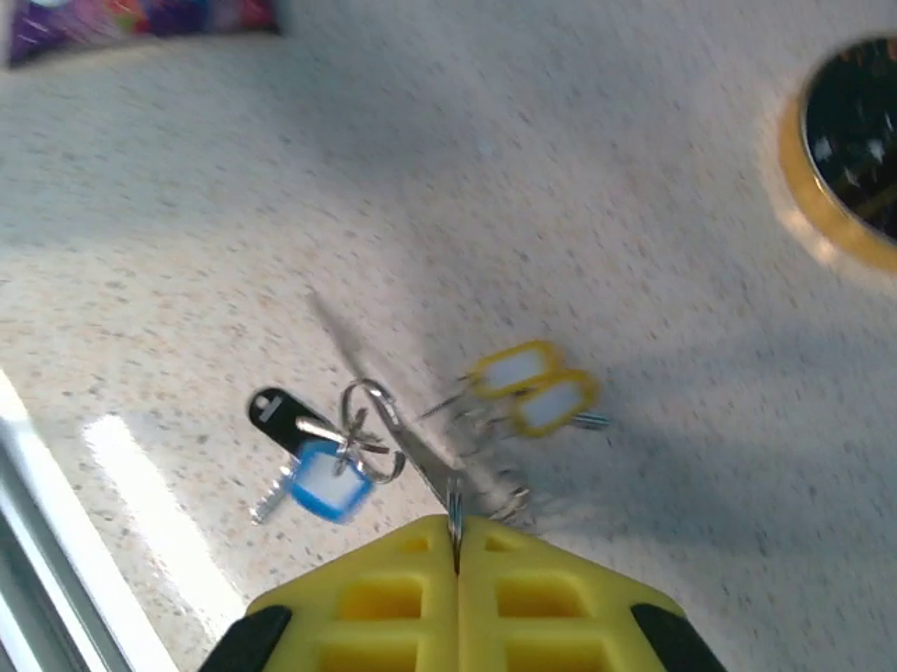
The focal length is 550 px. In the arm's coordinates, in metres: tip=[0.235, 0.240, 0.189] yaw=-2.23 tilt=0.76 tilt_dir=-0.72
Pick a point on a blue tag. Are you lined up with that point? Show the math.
Blue tag: pixel (331, 496)
Spot straight below the gripper: (438, 523)
Gap right in the picture ≈ -0.052 m
Gap up in the picture ≈ 0.013 m
Picture right, in the arm's axes = (cos(yaw), sin(yaw)) = (cos(-2.23), sin(-2.23)) = (-0.612, -0.790)
Picture up, in the arm's axes = (-sin(yaw), cos(yaw)) = (0.790, -0.612)
Move = gap right · picture right + gap up · picture up = -0.052 · (-0.612, -0.790) + 0.013 · (0.790, -0.612) = (0.042, 0.033) m
Goal = tip + move = (0.235, 0.240) + (0.042, 0.033) = (0.277, 0.273) m
Length of the move = √(0.042² + 0.033²) = 0.053 m
Lined up (within 0.02 m)? 0.053 ≥ 0.02, so no
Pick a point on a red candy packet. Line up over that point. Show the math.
Red candy packet: pixel (45, 24)
Spot straight below the gripper: (438, 523)
Gap right in the picture ≈ -0.227 m
Gap up in the picture ≈ 0.278 m
Picture right, in the arm's axes = (cos(yaw), sin(yaw)) = (cos(-2.23), sin(-2.23)) = (-0.612, -0.790)
Picture up, in the arm's axes = (-sin(yaw), cos(yaw)) = (0.790, -0.612)
Move = gap right · picture right + gap up · picture up = -0.227 · (-0.612, -0.790) + 0.278 · (0.790, -0.612) = (0.359, 0.009) m
Goal = tip + move = (0.235, 0.240) + (0.359, 0.009) = (0.594, 0.249) m
Length of the move = √(0.359² + 0.009²) = 0.359 m
Lined up to begin with (within 0.02 m)? 0.359 ≥ 0.02, so no
